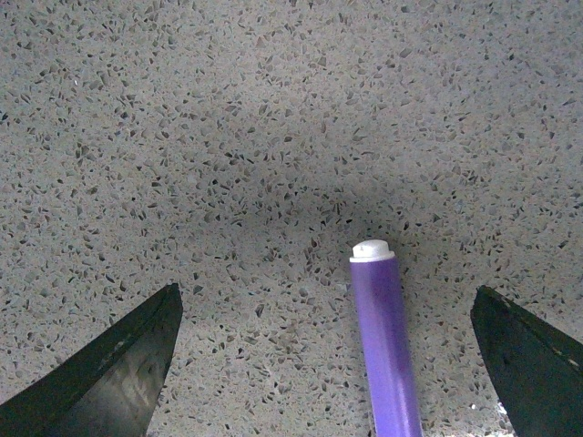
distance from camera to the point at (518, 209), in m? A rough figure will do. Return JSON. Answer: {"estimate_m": 0.13}
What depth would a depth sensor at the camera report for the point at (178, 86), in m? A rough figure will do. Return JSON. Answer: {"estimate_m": 0.13}
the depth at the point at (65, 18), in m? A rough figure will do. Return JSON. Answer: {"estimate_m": 0.13}
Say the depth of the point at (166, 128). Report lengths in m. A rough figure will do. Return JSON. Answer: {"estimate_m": 0.13}
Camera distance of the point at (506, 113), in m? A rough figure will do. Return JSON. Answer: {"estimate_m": 0.13}
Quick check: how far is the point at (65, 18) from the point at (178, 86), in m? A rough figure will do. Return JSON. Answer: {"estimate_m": 0.05}
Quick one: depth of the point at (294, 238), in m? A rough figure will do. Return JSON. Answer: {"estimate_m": 0.13}
